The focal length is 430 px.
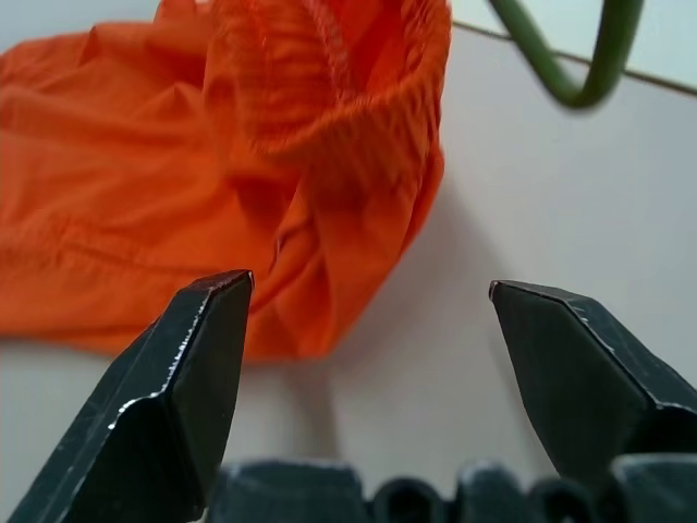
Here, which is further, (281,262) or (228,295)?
(281,262)

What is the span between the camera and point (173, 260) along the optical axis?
15.7 cm

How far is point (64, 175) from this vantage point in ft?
0.62

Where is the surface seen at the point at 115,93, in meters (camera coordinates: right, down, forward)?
(-0.121, -0.090, 0.230)

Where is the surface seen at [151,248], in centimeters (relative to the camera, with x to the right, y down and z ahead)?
(-7.1, -0.4, 16.2)

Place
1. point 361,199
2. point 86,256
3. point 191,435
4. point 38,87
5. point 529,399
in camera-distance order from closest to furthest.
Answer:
point 191,435 → point 529,399 → point 361,199 → point 86,256 → point 38,87

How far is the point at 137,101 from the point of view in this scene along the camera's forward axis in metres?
0.22

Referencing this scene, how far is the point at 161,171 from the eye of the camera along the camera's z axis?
185mm

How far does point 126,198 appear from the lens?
17.7 centimetres

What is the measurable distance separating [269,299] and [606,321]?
8.5 cm

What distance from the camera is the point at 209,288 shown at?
7.9 cm

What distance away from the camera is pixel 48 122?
215 millimetres

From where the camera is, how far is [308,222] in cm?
12.1

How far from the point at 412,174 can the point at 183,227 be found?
0.09 m

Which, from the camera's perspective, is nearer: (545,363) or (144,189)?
(545,363)

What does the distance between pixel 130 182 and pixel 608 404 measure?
0.605ft

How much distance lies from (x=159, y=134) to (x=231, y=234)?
76mm

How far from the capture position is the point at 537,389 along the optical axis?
82 millimetres

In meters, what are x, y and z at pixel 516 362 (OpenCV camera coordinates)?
(0.038, 0.022, 0.092)

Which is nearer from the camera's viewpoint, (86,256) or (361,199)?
(361,199)

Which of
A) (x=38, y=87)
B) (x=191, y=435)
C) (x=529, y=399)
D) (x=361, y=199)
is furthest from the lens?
(x=38, y=87)

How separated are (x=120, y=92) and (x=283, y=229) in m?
0.16
